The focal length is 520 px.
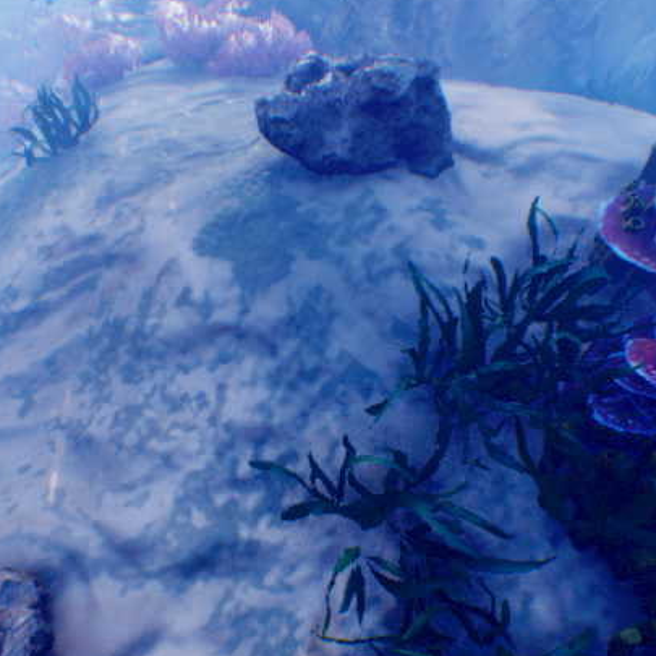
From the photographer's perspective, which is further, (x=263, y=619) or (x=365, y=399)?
(x=365, y=399)

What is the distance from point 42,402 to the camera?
15.6ft

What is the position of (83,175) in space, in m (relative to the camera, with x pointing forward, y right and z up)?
(6.88, -3.22, 1.95)

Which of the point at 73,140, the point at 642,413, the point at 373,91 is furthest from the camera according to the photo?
the point at 73,140

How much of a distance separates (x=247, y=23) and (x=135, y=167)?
17.9 ft

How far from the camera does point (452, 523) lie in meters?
3.75

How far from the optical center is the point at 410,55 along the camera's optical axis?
34.7 feet

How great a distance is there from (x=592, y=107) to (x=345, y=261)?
4.96 metres

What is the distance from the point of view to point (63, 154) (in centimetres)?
808

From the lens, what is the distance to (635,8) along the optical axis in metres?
13.7

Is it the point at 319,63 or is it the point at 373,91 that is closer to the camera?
the point at 373,91

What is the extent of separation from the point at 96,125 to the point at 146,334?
5646 millimetres

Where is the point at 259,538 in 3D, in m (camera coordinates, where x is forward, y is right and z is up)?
(3.91, -0.55, -1.68)

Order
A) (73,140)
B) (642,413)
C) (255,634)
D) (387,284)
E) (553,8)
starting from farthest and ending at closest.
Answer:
(553,8) → (73,140) → (387,284) → (642,413) → (255,634)

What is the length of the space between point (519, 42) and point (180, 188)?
27.9ft

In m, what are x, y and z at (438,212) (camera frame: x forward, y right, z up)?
(5.67, 1.12, 1.15)

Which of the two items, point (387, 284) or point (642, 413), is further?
point (387, 284)

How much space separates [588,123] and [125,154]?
19.7 ft

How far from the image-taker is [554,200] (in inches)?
239

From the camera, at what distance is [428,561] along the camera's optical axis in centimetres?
346

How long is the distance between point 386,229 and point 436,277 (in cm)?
72

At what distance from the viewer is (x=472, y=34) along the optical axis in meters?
11.3

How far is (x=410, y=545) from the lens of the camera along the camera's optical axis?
3789 millimetres
